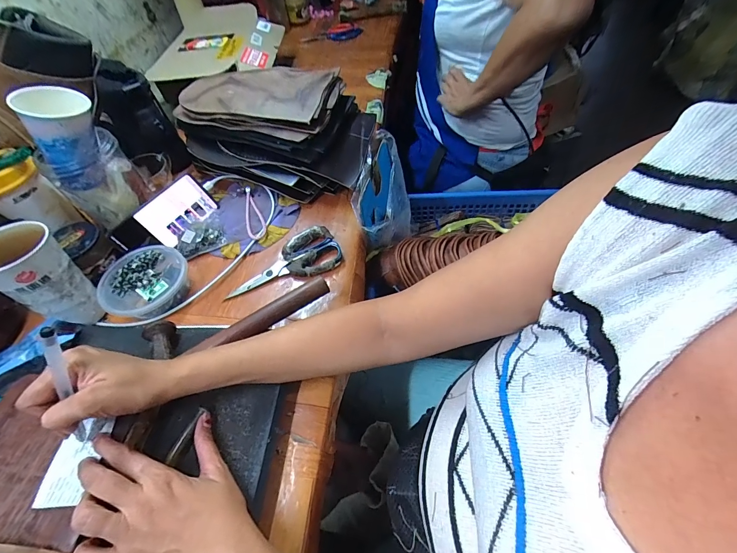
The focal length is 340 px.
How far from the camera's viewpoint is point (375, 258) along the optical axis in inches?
24.10

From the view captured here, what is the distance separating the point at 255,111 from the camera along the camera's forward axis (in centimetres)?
54.5

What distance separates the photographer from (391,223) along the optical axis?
535 millimetres

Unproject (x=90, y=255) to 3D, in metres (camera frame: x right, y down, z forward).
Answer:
(-0.407, -0.031, 0.495)

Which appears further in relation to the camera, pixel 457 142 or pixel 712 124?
pixel 457 142

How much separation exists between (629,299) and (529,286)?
0.069 meters

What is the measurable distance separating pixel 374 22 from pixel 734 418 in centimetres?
132.7

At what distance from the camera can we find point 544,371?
9.53 inches

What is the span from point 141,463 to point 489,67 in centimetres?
72.5

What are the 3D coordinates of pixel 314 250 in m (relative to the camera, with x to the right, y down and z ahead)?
(-0.082, -0.040, 0.513)

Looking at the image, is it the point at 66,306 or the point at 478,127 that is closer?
the point at 66,306

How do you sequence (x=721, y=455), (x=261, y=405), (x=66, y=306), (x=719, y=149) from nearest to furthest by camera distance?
(x=721, y=455) → (x=719, y=149) → (x=261, y=405) → (x=66, y=306)

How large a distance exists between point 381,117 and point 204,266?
1.756 feet

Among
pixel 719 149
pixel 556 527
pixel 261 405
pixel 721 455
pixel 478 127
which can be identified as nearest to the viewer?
pixel 721 455

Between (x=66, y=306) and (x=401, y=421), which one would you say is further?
(x=401, y=421)

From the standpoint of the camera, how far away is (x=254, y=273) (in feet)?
1.683

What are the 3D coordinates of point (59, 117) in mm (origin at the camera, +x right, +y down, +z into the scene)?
(-373, -191, 408)

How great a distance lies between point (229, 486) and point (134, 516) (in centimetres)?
7.1

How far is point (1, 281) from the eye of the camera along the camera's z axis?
38.3 cm

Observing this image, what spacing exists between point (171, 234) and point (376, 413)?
1.534 ft

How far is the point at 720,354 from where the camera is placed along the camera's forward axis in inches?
5.90

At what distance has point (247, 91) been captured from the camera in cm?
58.7

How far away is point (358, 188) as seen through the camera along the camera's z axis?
0.569 m
